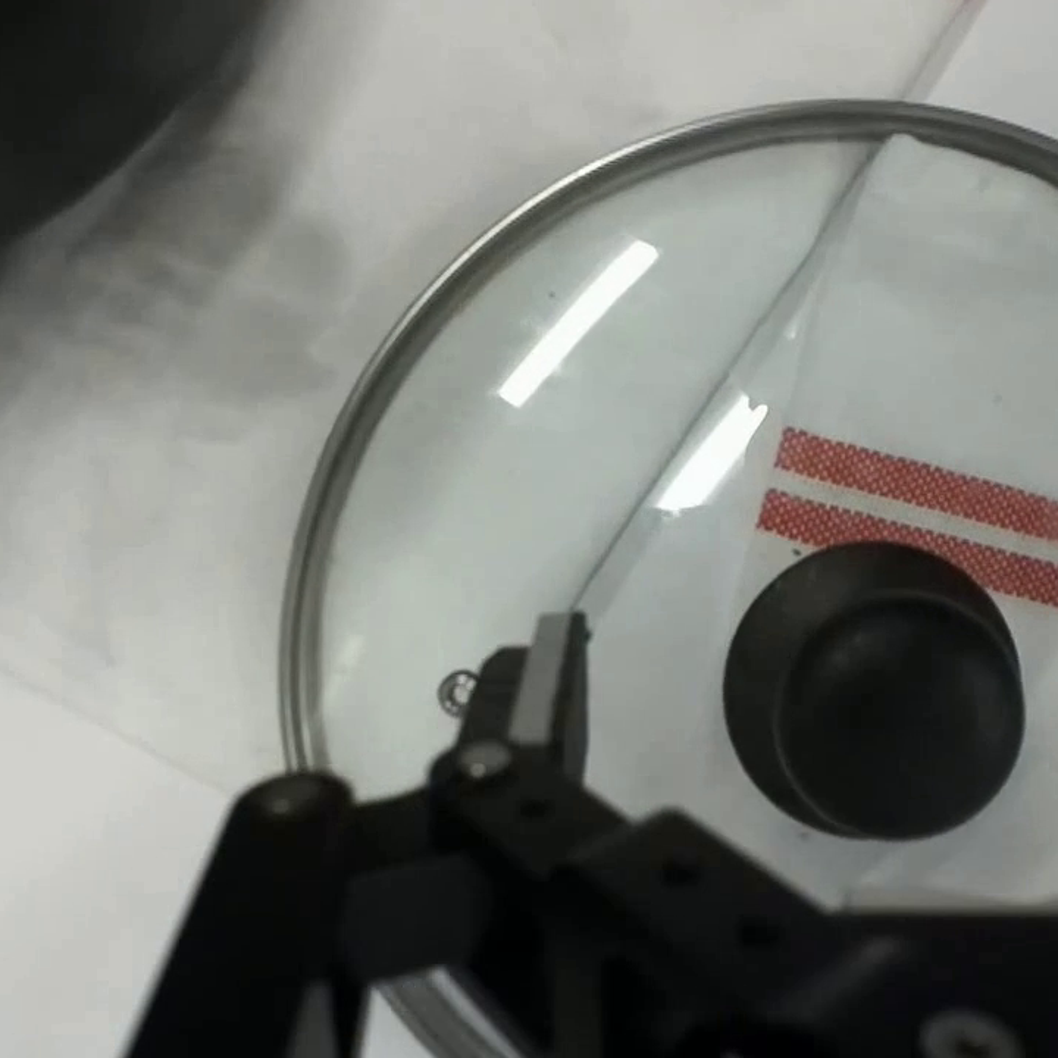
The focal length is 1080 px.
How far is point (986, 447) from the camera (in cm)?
25.4
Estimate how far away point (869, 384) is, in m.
0.252
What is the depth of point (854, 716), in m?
0.190
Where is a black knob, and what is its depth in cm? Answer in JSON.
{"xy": [872, 659], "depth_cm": 19.0}
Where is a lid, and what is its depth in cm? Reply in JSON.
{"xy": [845, 406], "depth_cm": 25.2}
